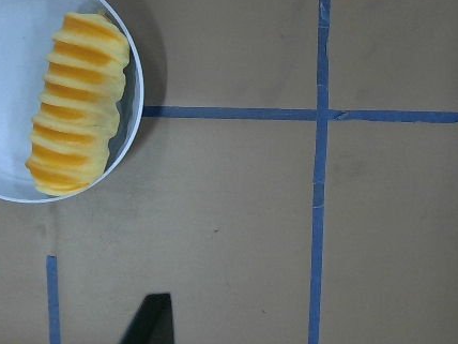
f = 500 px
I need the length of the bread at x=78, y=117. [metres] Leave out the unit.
0.148
